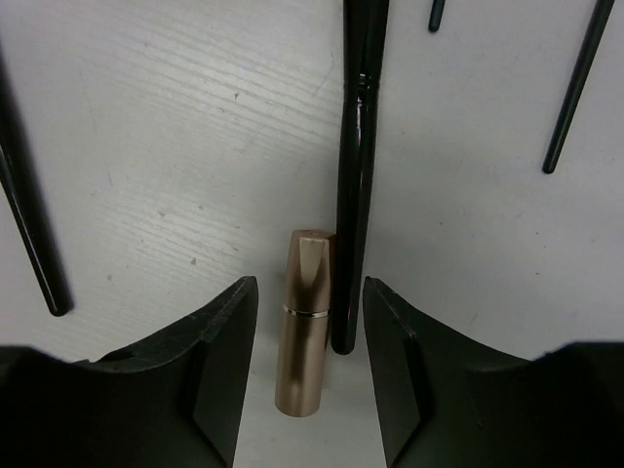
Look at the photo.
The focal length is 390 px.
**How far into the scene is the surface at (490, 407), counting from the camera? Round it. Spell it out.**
two inches

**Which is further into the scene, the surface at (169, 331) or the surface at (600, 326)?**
the surface at (600, 326)

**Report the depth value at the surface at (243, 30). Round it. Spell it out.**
six inches

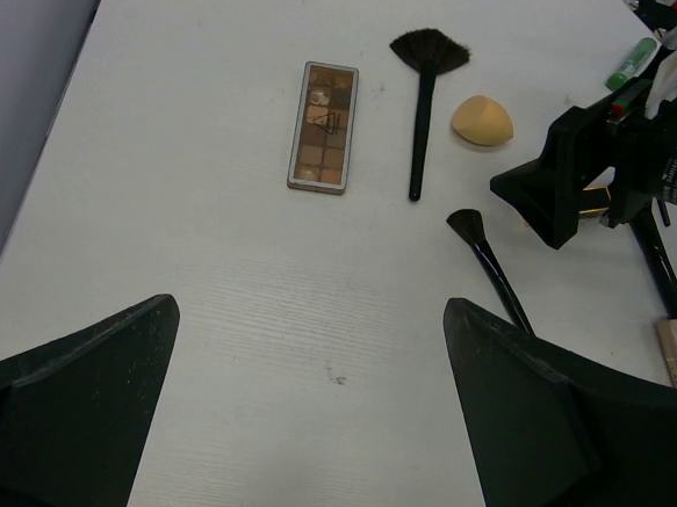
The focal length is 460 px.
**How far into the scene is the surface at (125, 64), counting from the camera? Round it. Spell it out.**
sixteen inches

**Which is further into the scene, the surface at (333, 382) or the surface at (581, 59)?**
the surface at (581, 59)

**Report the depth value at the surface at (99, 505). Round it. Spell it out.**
four inches

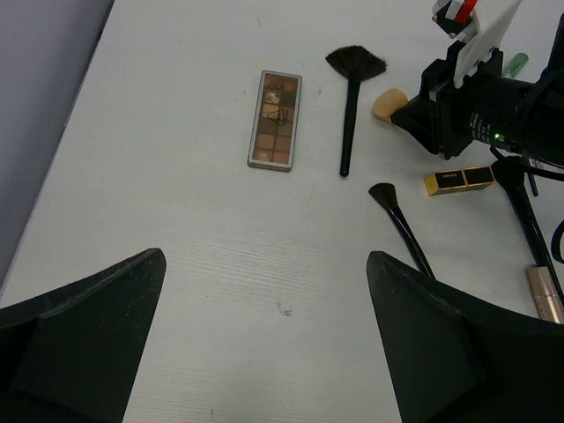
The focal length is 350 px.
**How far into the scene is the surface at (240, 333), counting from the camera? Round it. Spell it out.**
fourteen inches

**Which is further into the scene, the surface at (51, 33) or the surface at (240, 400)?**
the surface at (51, 33)

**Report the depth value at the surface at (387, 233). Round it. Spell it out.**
fifteen inches

